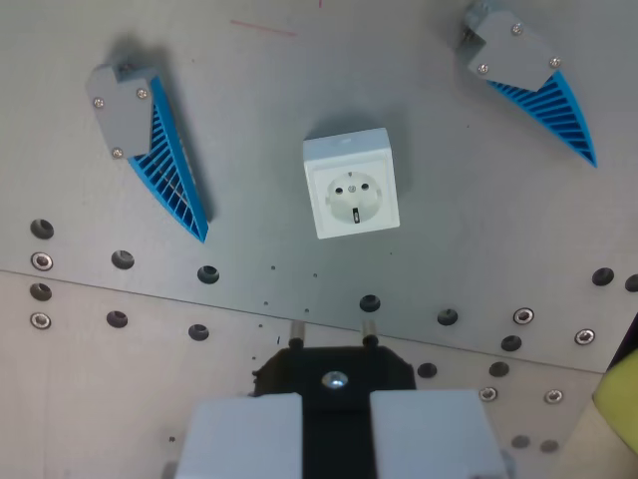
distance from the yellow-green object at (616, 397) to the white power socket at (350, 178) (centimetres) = 33.3
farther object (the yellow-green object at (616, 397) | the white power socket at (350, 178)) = yellow-green object
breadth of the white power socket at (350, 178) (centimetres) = 6.0
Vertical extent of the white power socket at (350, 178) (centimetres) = 5.1
